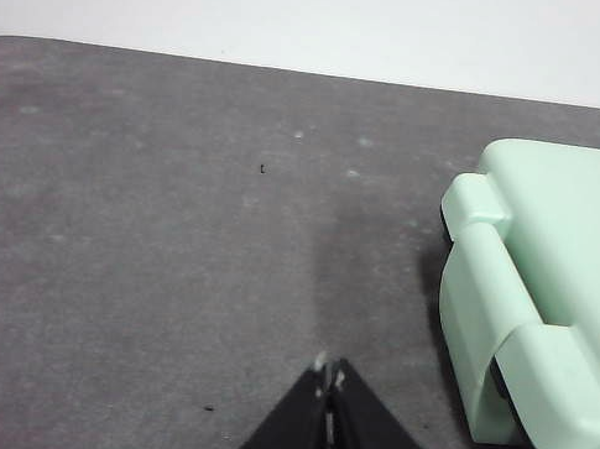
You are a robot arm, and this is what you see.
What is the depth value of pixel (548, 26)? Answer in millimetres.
653

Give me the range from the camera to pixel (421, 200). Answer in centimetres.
44.1

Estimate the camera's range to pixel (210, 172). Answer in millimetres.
439

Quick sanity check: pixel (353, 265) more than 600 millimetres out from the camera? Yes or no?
No.

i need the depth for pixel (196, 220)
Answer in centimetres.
38.0

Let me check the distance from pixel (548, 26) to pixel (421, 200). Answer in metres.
0.358

